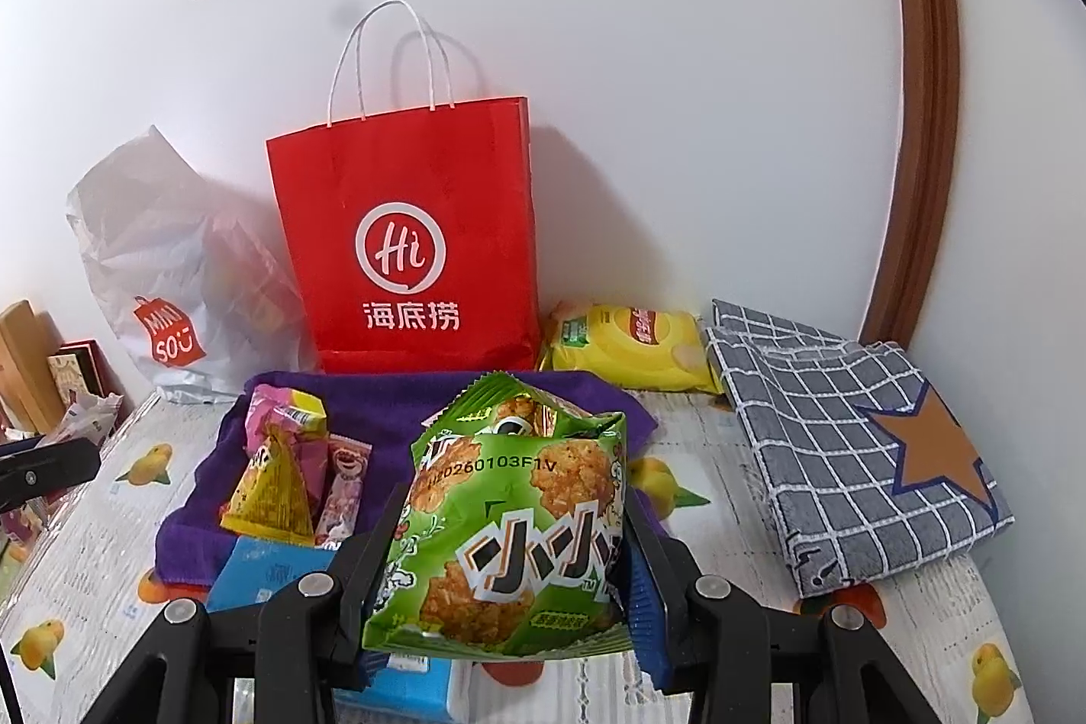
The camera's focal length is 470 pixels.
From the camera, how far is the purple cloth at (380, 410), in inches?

The purple cloth at (380, 410) sits about 17.1 inches away.

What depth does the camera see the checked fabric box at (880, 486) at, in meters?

Approximately 0.291 meters.

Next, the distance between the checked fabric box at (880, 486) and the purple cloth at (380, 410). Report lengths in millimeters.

It's about 454 millimeters.

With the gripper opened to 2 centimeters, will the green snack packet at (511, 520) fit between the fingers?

no

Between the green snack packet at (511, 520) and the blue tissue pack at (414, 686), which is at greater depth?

The blue tissue pack sits farther back.

